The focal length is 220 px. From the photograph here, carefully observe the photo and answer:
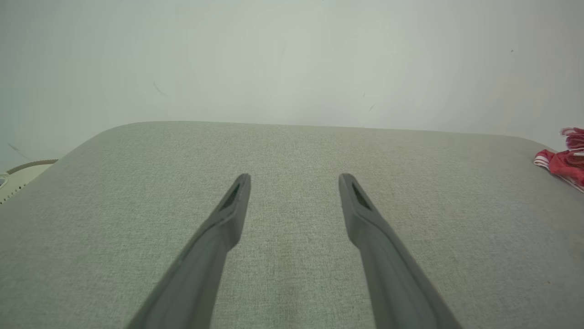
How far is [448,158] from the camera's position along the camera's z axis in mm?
362

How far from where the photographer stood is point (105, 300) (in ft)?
0.494

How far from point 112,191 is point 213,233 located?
242 millimetres

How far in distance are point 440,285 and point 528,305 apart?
7.6cm

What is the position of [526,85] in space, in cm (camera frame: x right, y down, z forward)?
(71.2, -22.4, 62.8)

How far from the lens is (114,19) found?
459mm

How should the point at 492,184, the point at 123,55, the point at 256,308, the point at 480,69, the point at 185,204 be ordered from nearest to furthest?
1. the point at 256,308
2. the point at 185,204
3. the point at 492,184
4. the point at 123,55
5. the point at 480,69

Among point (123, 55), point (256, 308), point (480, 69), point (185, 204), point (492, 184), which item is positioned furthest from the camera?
point (480, 69)

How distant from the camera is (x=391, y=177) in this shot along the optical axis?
295mm

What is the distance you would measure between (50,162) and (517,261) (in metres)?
0.975

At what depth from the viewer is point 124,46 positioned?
487mm

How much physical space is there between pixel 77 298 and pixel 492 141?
697mm

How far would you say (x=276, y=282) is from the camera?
0.173m

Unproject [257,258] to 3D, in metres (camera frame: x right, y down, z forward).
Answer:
(-0.028, 0.083, 0.187)

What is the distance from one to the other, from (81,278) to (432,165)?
1.379 feet

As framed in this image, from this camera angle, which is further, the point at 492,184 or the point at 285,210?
the point at 492,184

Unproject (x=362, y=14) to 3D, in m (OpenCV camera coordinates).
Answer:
(0.165, -0.334, 0.504)

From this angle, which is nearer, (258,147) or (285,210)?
(285,210)

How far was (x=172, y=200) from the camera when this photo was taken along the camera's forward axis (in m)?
0.235

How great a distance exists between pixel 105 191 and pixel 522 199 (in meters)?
0.520

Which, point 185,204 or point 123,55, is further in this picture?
point 123,55

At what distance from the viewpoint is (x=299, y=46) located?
0.524m

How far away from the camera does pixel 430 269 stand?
191 mm
